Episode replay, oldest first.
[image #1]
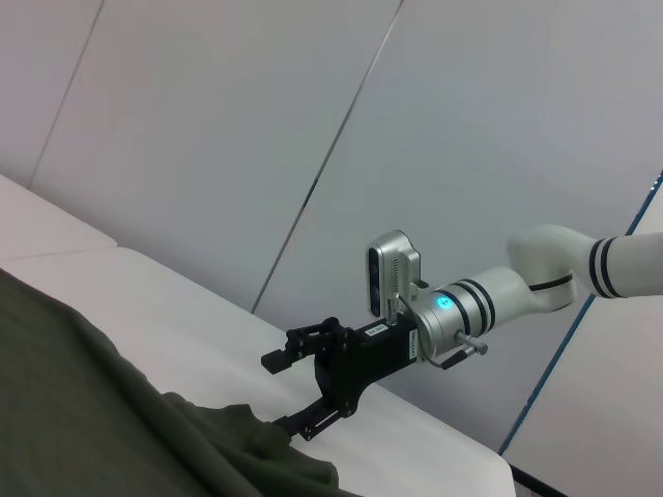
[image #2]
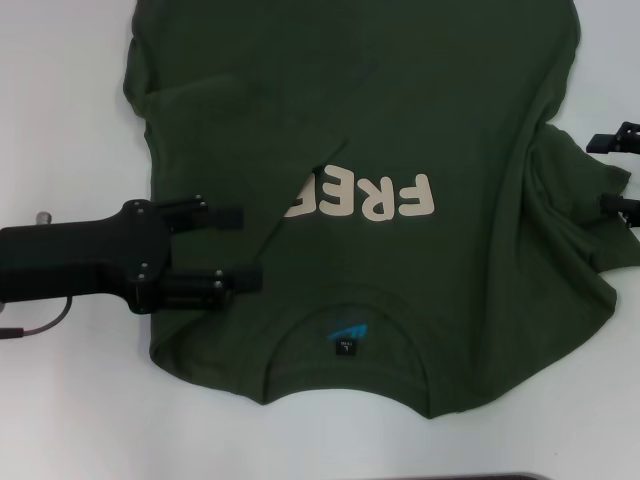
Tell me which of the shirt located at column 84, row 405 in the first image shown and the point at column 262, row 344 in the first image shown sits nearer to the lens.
the shirt located at column 84, row 405 in the first image shown
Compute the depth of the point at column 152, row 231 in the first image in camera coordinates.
~88.4 cm
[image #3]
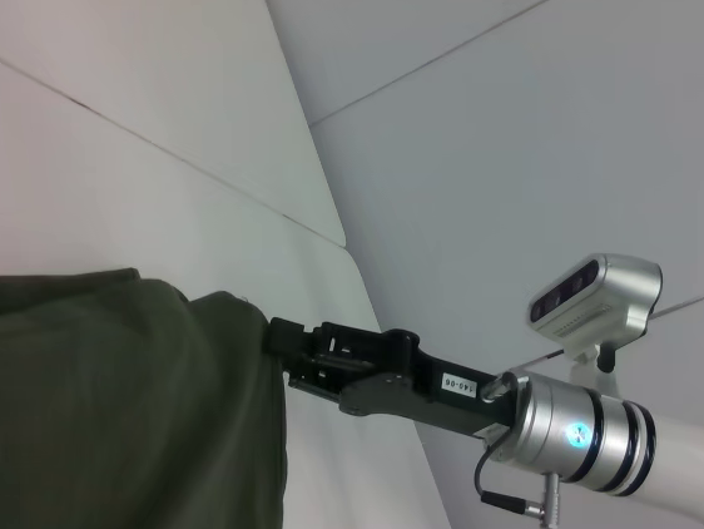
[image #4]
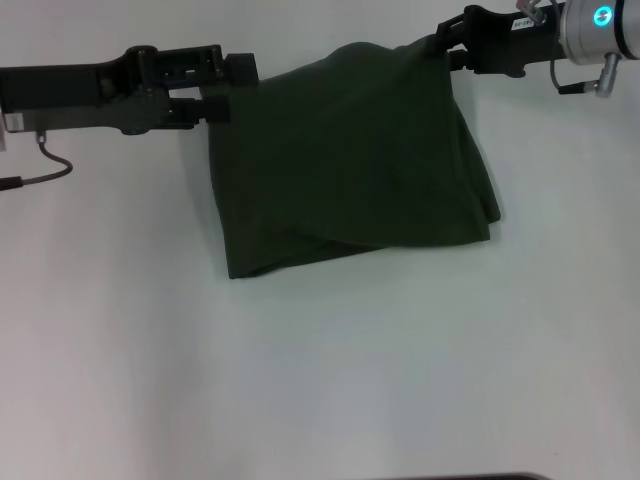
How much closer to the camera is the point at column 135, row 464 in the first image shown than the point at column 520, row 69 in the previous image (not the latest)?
44.8 cm
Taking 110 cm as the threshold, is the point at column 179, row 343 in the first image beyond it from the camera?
nope
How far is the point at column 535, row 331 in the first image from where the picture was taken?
~80.3 cm
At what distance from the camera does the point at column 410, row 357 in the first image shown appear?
~55.6 cm
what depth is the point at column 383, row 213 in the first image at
~82.4 cm
